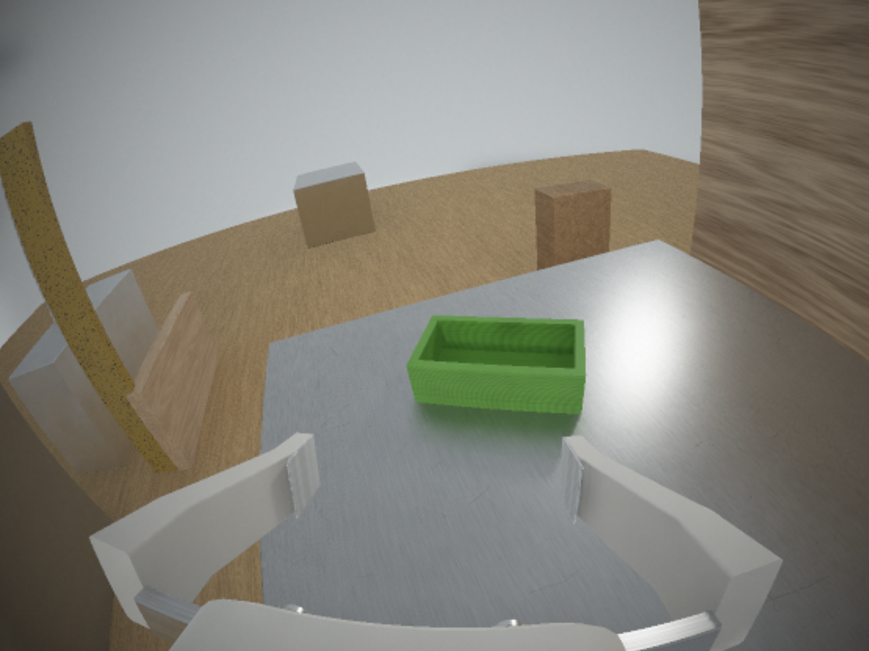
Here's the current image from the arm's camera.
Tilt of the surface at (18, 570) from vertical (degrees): 0°
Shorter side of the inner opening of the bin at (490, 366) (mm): 66 mm
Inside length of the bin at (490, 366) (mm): 139 mm
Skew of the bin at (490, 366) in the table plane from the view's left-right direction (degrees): 16°
